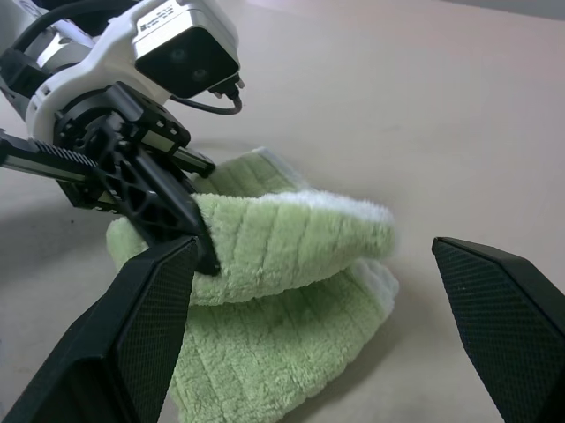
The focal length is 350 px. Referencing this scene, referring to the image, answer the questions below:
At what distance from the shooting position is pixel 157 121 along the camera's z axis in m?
0.159

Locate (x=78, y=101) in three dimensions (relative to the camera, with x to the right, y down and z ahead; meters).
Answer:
(-0.096, -0.053, 0.166)

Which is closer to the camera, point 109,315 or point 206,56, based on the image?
point 109,315

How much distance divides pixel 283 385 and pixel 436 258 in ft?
0.305

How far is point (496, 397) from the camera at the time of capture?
0.074m

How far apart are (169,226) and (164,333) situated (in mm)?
67

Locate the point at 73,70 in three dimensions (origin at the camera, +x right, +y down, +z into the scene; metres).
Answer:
(-0.097, -0.067, 0.164)

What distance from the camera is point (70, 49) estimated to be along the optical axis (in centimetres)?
18.2

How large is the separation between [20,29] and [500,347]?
0.260 meters

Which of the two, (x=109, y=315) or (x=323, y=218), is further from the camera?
(x=323, y=218)

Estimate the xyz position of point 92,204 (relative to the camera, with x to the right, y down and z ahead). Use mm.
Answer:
(-92, -3, 172)

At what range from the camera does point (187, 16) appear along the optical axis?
150 millimetres

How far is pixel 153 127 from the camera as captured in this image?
15.9 centimetres

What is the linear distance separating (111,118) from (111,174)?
0.028 meters

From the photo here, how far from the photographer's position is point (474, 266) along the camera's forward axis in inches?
3.23

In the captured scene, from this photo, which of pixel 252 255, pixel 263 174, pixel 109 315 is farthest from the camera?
pixel 263 174

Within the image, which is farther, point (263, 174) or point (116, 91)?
point (263, 174)

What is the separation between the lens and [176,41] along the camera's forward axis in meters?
0.151

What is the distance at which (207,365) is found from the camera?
157mm

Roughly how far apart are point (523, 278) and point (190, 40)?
15.0 cm

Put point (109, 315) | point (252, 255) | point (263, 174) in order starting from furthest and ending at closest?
point (263, 174) > point (252, 255) > point (109, 315)

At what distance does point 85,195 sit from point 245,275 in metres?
0.095

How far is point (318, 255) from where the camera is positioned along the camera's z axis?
0.134 m
